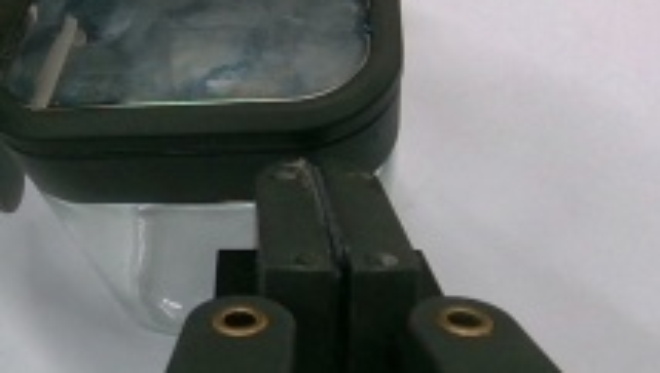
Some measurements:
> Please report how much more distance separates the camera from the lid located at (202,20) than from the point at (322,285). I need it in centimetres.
approx. 2.6 cm
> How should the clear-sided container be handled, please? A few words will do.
Gently, keeping it upright.
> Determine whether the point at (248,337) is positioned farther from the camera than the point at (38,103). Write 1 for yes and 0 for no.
0
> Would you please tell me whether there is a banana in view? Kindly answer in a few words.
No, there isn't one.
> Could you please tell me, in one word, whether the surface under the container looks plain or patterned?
Plain
